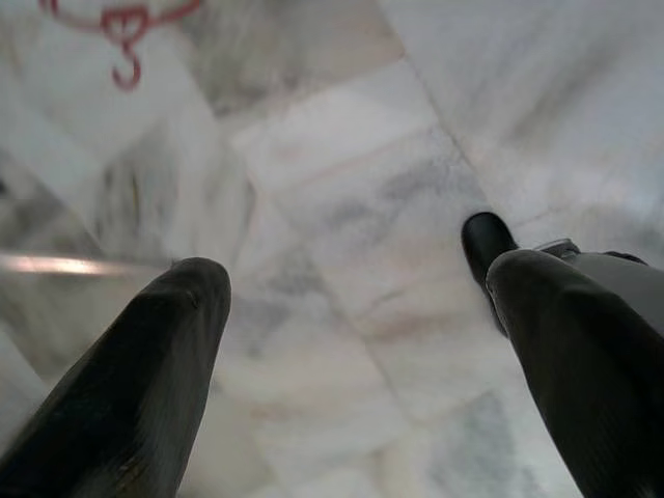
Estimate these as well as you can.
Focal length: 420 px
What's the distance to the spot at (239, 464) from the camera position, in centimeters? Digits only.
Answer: 74.8
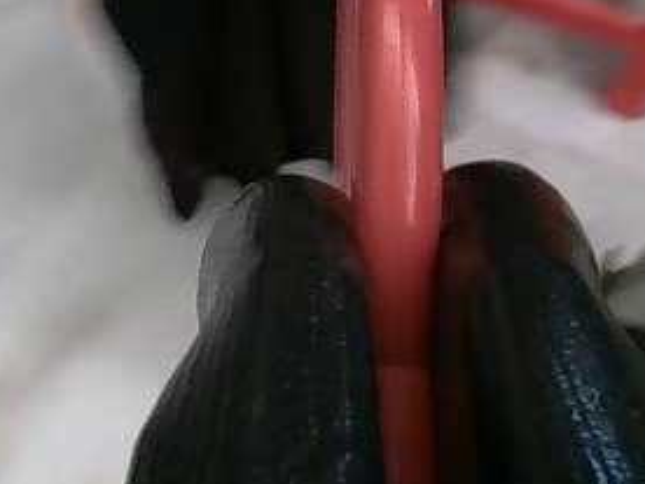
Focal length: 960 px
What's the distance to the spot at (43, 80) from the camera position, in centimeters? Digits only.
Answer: 83.7
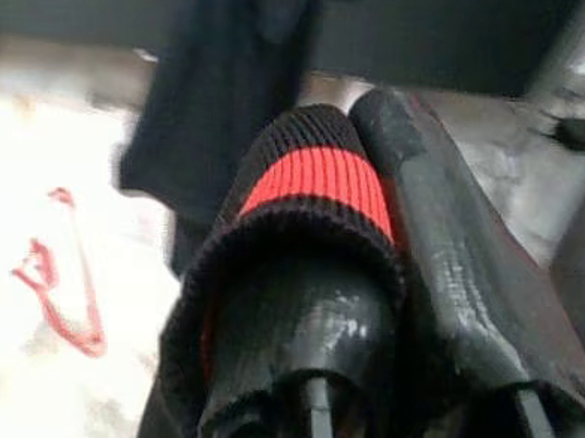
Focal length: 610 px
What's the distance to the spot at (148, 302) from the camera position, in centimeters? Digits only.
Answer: 95.5
